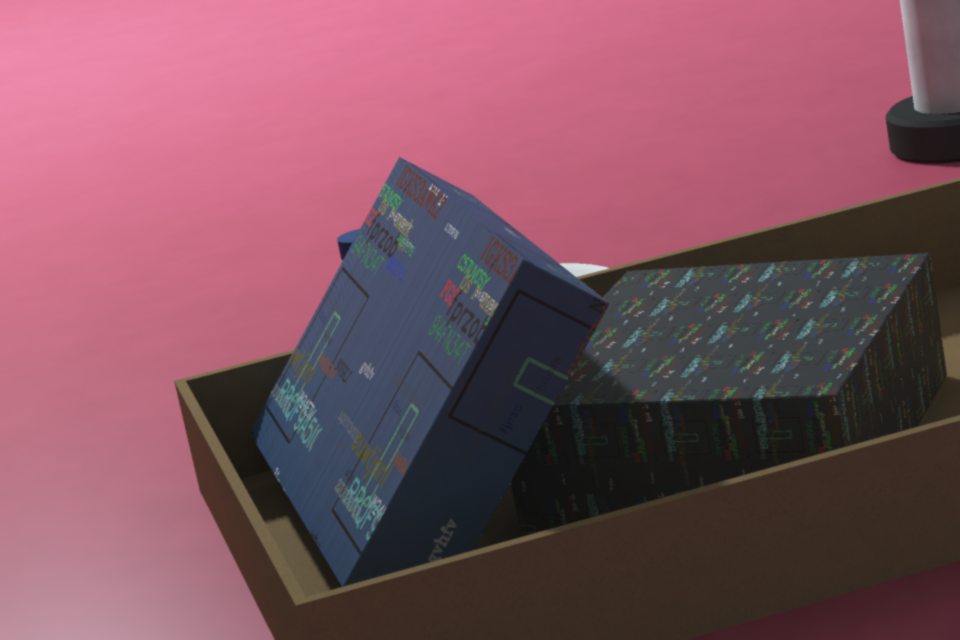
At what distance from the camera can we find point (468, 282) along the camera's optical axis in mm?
1374

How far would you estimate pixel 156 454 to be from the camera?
5.607 feet

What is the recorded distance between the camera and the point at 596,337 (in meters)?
1.51

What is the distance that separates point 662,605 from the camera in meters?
1.28

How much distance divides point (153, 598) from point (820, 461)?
41.3cm

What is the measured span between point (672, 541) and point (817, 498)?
0.08 m

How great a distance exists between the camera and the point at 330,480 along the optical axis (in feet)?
4.68

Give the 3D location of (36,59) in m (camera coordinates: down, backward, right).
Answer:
(-0.328, -3.228, -0.558)

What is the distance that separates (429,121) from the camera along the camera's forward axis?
249.5cm

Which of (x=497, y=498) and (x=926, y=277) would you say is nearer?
(x=497, y=498)

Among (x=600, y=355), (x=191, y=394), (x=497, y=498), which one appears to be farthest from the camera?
(x=191, y=394)

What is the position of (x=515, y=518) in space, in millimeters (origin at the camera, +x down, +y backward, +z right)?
(114, -1478, 20)

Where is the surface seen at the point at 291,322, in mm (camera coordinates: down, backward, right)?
(2, -1940, -143)

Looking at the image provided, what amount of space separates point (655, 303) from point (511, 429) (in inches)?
9.33

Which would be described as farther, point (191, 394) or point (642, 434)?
point (191, 394)

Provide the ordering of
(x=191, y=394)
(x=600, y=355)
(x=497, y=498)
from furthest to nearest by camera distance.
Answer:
(x=191, y=394) > (x=600, y=355) > (x=497, y=498)

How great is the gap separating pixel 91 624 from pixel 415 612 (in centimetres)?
27.9

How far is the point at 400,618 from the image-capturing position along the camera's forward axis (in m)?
1.25

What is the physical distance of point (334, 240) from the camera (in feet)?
7.03

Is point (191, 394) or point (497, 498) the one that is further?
point (191, 394)

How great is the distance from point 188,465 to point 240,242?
54.0 cm

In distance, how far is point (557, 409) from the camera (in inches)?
55.46

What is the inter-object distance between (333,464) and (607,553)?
22.4 centimetres
